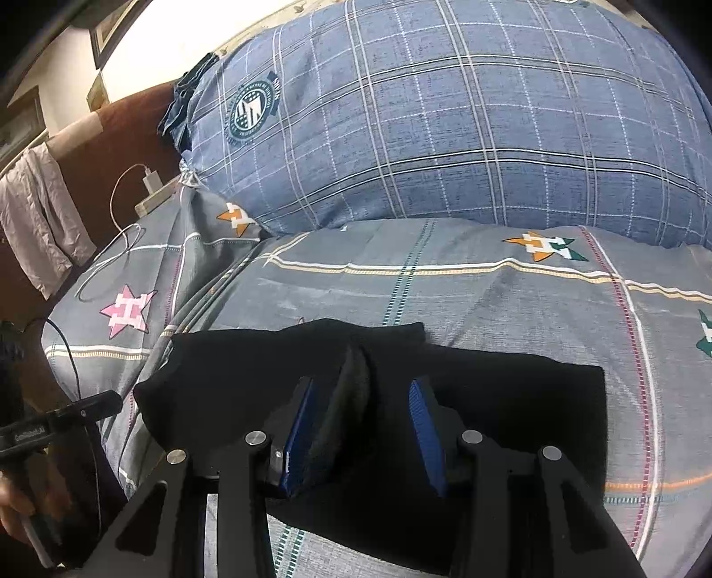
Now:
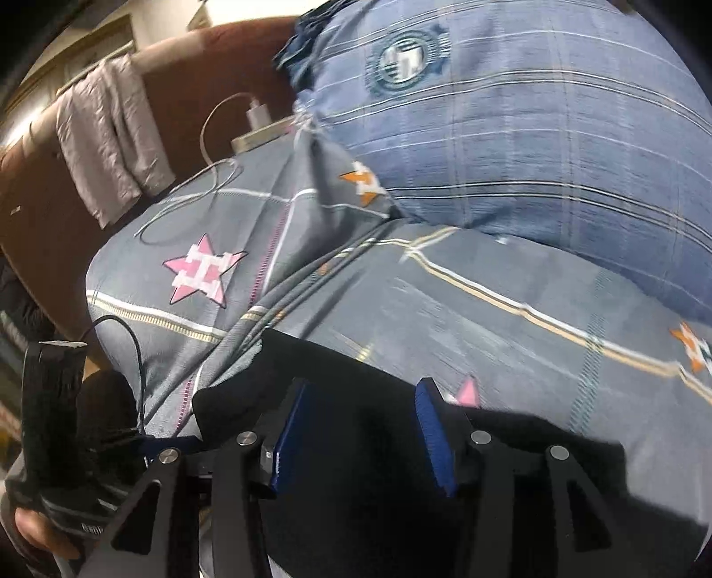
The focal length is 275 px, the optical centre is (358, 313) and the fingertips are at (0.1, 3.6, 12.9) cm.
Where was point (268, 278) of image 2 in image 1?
[174, 305]
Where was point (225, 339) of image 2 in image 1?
[151, 354]
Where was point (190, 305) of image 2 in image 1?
[124, 337]
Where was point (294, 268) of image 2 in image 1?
[191, 293]
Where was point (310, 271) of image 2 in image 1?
[203, 293]
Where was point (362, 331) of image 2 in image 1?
[234, 318]
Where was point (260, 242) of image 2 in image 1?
[165, 281]
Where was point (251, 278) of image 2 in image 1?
[162, 308]
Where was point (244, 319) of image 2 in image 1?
[162, 337]
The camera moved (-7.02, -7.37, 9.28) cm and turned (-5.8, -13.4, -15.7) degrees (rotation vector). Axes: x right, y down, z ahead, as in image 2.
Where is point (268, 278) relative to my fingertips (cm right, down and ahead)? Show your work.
In image 1: (174, 305)
Lens distortion: too large to triangulate
Estimated depth ≈ 30.4 cm
Right of the camera ≈ -10.4 cm
Down from the camera ≈ -4.1 cm
Offset = (right, down, depth) - fingertips = (-10.4, -4.1, 30.4) - (0.1, 3.6, 12.9) = (-10.5, -7.7, 17.5) cm
If I closed now, would that point be between the fingertips? no
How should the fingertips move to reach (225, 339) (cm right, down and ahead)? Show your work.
In image 1: (151, 354)
Lens distortion: too large to triangulate
Estimated depth ≈ 26.3 cm
Right of the camera ≈ -13.9 cm
Down from the camera ≈ 2.6 cm
Offset = (right, down, depth) - fingertips = (-13.9, 2.6, 26.3) - (0.1, 3.6, 12.9) = (-14.0, -1.0, 13.4) cm
If I closed now, would that point be between the fingertips? no
